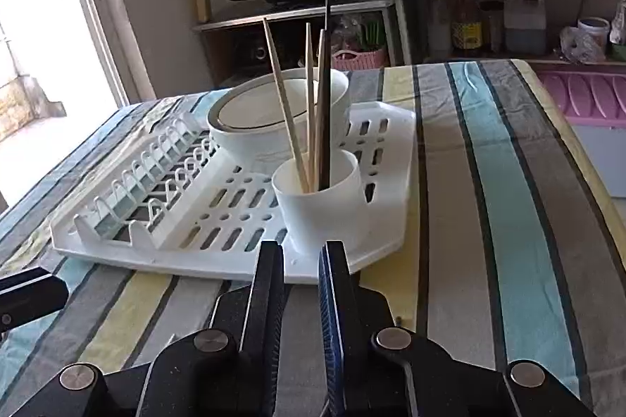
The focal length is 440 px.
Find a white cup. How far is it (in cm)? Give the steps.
Location: (325, 215)
Edges: (282, 214), (364, 197)
Apparent span = √((364 - 282)² + (214 - 197)²) = 84 px
True span ≈ 6.0 cm
Depth = focal length · true span / apparent span = 440 · 6.0 / 84 = 31.4 cm
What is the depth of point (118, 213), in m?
0.44
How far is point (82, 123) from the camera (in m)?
2.78
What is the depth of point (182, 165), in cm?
52.8
